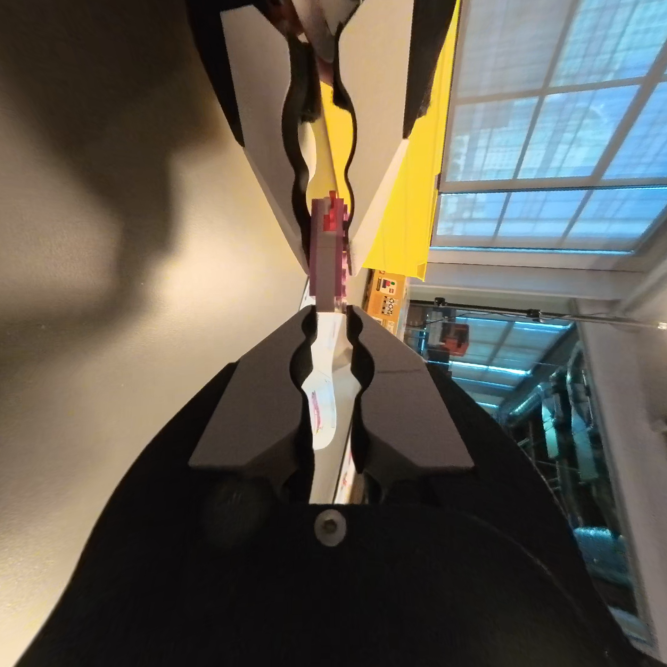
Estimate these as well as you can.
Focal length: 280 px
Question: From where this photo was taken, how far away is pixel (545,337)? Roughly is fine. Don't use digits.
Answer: Fourteen feet.

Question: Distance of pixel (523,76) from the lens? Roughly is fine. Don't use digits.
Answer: Seven feet.

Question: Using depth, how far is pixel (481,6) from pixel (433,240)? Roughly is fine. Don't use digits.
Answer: Six feet.

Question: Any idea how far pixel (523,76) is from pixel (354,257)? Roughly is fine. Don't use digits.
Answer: Ten feet.

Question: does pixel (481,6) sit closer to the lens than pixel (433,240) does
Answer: Yes.

